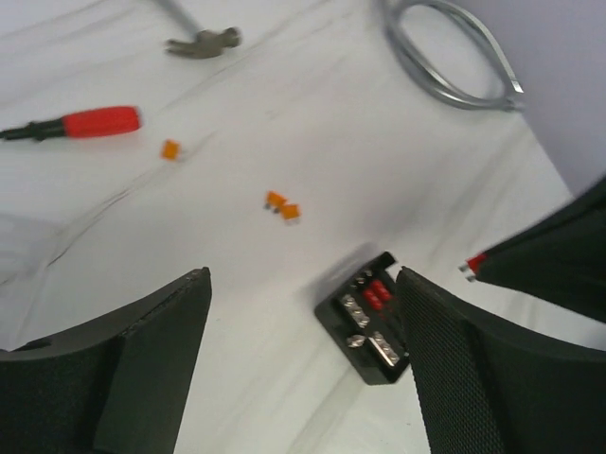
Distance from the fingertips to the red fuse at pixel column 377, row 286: 198 millimetres.
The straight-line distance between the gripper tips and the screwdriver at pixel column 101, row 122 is 242 millimetres.
